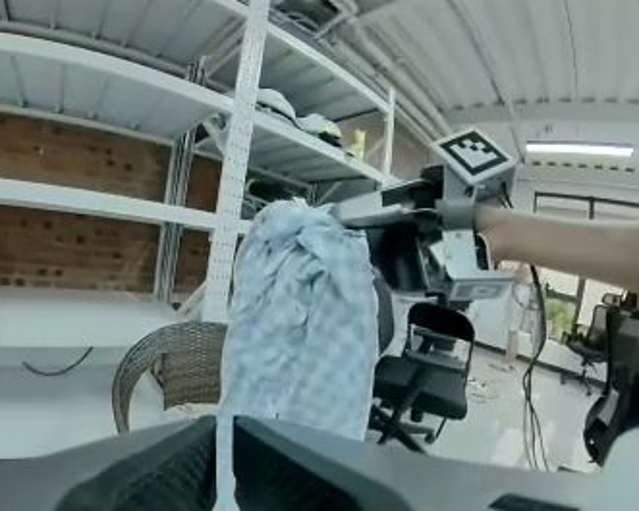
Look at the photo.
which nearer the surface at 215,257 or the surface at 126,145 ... surface at 215,257
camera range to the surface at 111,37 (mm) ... 980
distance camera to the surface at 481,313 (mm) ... 3897
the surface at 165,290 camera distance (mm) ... 1365
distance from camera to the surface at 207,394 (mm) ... 804
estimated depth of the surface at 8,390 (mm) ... 667
